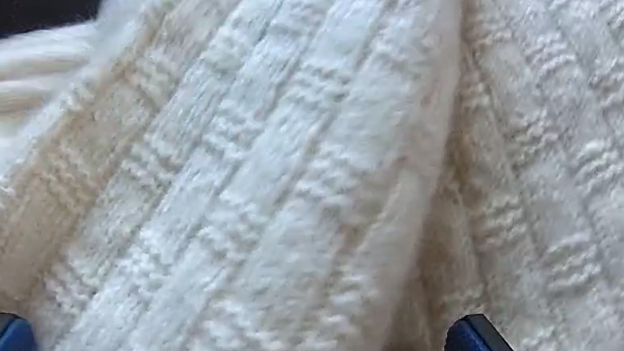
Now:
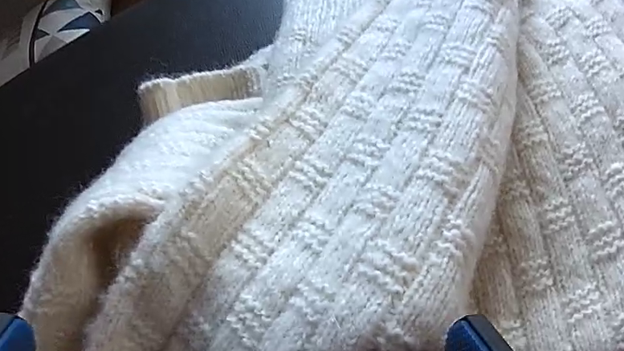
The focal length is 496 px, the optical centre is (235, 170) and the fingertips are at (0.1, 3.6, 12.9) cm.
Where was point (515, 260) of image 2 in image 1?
[434, 291]
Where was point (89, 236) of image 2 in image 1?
out of view
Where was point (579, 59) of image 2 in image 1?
out of view
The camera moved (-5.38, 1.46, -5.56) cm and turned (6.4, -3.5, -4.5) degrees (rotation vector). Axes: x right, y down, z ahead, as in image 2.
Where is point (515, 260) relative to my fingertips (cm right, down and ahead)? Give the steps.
Match in image 1: (434, 291)
Lens distortion: large, but it has little effect on this depth
Corrected for the turn = (434, 291) rotated by (-6.4, 3.5, 4.5) degrees = (465, 374)
Shift in y = 374 − 260 = 114 px
Pixels from centre = 374 − 170 = 204 px
Depth = (focal length × move down − pixels from centre × move ahead) / shift = (496 × 1.46 − 204 × (-5.56)) / 114 = (724.16 − (-1134.24)) / 114 = 1858.4 / 114 = 16.3 cm
Right of the camera ≈ 10.6 cm
Down from the camera ≈ 3.4 cm
From the fingertips = (right, down, depth) − fingertips = (10.6, 3.4, 16.3) − (0.1, 3.6, 12.9) = (10.5, -0.2, 3.4) cm
Between the fingers? no
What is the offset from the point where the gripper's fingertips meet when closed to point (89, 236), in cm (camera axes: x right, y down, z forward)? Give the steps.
Match in image 1: out of view, so can't triangulate
Depth by eye ≈ 18.4 cm
Right of the camera ≈ -5.6 cm
Down from the camera ≈ 2.5 cm
From the fingertips = (right, down, depth) − fingertips = (-5.6, 2.5, 18.4) − (0.1, 3.6, 12.9) = (-5.7, -1.1, 5.5) cm
Between the fingers? no
